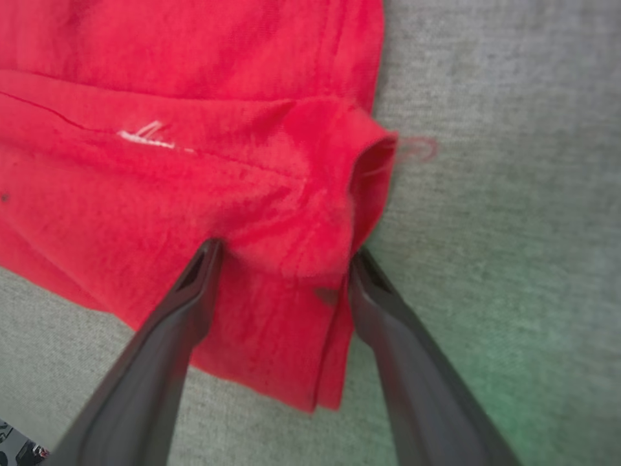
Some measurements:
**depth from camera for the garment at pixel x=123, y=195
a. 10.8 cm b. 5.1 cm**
a.

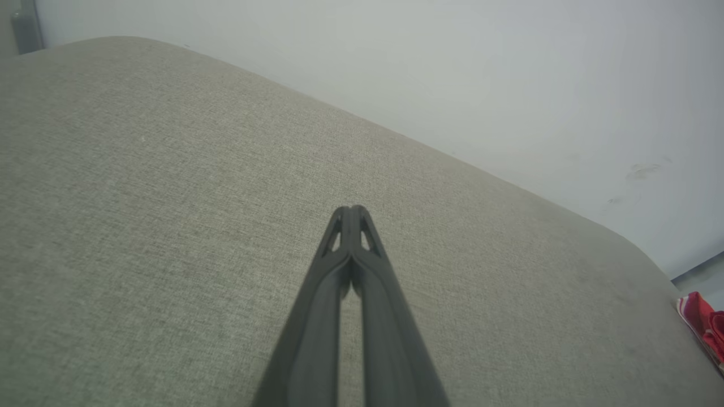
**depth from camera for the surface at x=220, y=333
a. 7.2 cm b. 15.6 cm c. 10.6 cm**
b.

